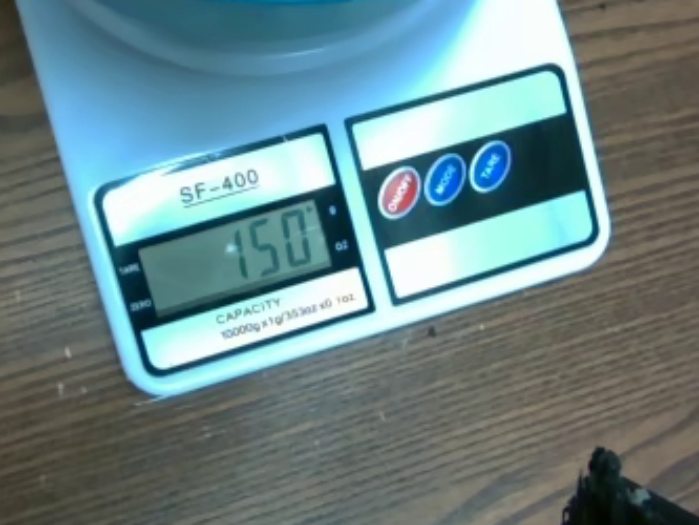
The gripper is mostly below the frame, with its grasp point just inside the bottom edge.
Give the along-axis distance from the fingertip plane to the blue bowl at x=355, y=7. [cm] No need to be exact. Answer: 6 cm
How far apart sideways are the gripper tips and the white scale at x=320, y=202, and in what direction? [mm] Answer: right by 18 mm
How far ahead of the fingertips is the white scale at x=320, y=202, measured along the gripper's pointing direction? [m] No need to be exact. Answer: 0.11 m
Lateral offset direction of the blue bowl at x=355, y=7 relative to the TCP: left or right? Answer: right
